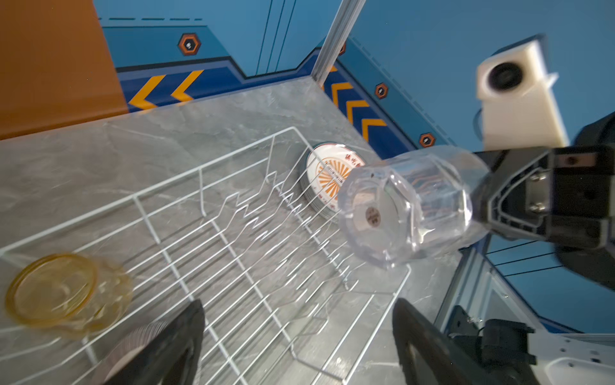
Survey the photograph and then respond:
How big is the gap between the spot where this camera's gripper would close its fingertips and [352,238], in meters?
0.080

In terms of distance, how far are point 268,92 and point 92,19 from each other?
1.242 feet

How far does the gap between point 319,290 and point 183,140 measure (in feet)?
1.307

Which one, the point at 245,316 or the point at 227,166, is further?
the point at 227,166

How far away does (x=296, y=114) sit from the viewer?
63.0 centimetres

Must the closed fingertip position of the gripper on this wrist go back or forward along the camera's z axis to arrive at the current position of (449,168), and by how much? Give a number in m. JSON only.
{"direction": "forward", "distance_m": 0.067}

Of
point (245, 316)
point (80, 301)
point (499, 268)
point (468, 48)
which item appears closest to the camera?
point (80, 301)

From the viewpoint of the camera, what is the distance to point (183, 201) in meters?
0.397

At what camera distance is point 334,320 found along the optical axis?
400mm

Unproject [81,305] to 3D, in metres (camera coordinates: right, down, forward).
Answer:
(-0.209, 0.104, 0.206)

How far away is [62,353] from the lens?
10.21 inches

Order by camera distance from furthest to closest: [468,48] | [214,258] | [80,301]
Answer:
[468,48], [214,258], [80,301]

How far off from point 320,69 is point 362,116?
21.9cm

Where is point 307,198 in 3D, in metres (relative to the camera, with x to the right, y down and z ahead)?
(0.017, 0.020, 0.495)

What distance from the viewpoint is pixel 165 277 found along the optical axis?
334mm

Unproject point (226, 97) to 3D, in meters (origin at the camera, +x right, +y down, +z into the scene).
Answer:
(-0.188, -0.222, 0.558)

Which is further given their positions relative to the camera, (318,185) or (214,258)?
(318,185)

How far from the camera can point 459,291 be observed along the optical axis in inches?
21.36

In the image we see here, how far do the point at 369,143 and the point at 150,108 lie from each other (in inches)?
25.45

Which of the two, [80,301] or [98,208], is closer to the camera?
[80,301]

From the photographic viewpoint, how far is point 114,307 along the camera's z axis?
0.853 ft

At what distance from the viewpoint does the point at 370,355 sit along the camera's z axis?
1.302 feet

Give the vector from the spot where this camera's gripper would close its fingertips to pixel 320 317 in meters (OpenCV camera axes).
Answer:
(0.038, 0.168, 0.297)

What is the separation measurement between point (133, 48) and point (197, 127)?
160 millimetres

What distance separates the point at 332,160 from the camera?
0.551 m

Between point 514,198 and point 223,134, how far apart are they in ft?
1.622

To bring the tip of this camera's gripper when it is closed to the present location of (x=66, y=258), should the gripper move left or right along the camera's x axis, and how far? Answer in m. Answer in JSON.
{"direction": "left", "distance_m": 0.233}
